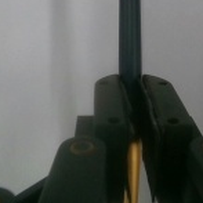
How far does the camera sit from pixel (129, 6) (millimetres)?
about 88 mm
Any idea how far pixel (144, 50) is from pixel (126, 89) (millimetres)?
about 59 mm
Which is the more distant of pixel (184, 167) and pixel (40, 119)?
pixel (40, 119)
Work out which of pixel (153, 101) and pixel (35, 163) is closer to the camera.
pixel (153, 101)
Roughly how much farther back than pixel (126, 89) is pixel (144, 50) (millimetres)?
about 54 mm
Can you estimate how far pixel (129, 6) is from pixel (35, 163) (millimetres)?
about 88 mm
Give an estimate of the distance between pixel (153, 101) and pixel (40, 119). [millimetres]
about 73 mm
